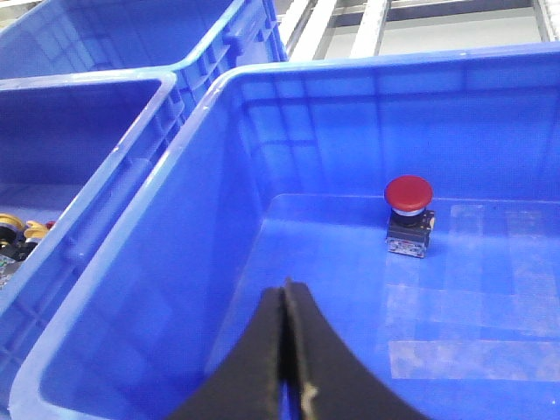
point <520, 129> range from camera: 14 inches
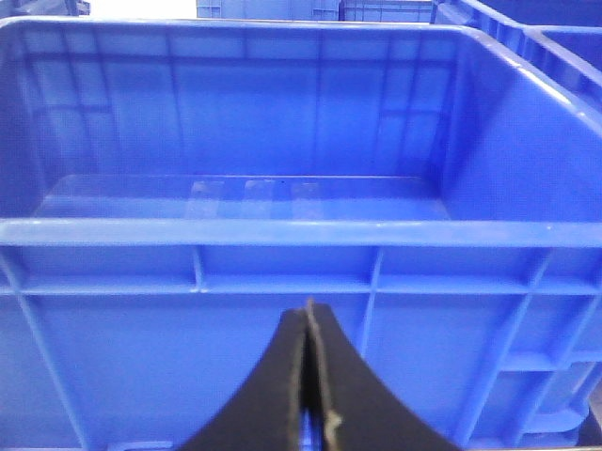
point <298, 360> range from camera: 3 inches
